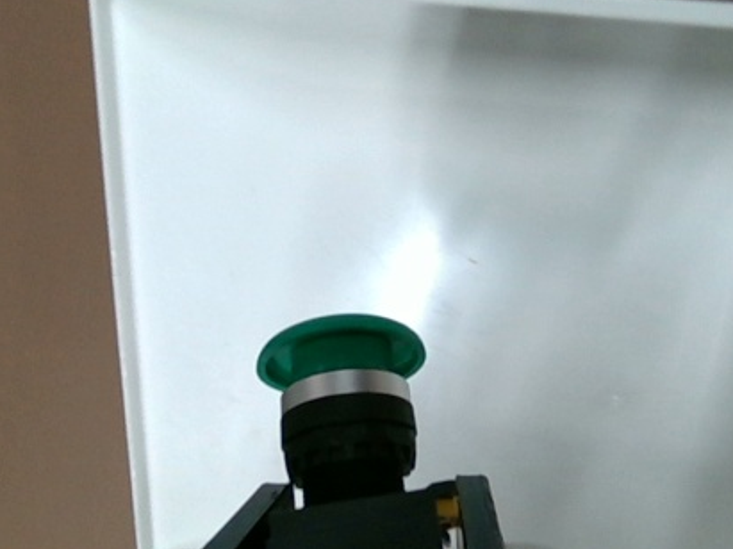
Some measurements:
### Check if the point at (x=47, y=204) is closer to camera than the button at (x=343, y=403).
no

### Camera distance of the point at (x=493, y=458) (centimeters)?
about 27.9 cm

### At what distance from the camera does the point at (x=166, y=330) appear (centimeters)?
about 28.0 cm

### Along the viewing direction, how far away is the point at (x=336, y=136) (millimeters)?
about 246 mm

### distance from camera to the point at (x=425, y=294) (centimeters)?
about 26.2 cm

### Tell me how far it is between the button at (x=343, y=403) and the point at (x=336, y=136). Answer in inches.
about 4.9 in

